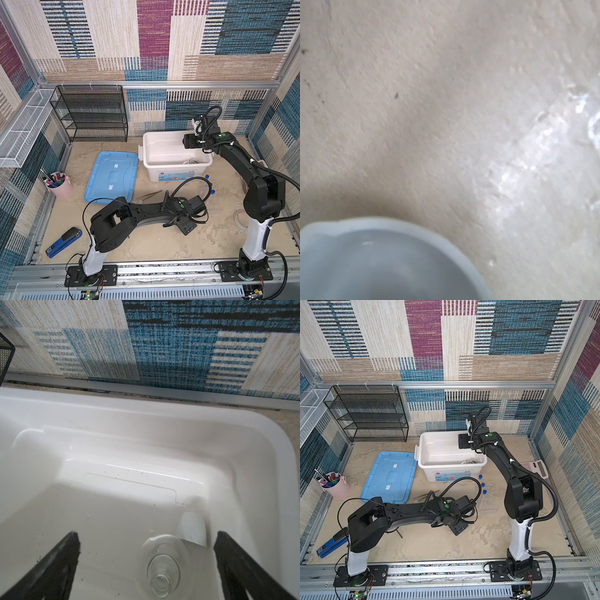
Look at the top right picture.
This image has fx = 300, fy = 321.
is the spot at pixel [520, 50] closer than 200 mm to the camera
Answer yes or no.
yes
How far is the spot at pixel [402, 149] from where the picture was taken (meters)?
0.096 m
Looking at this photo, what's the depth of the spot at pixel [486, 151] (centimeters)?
10.2 cm
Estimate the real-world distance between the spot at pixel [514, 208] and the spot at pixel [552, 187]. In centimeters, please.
1.3 cm
